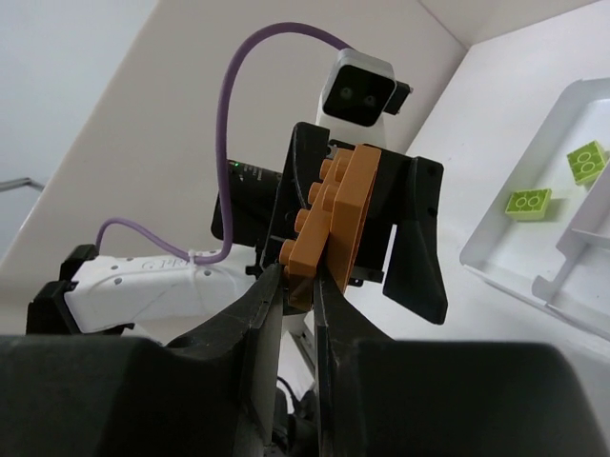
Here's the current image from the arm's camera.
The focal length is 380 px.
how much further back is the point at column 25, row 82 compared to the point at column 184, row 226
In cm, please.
Depth difference is 72.6 centimetres.
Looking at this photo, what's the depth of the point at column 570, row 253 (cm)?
Somewhere near 37.6 centimetres.
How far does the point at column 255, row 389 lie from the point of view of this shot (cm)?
It's roughly 7.8 centimetres from the lens.
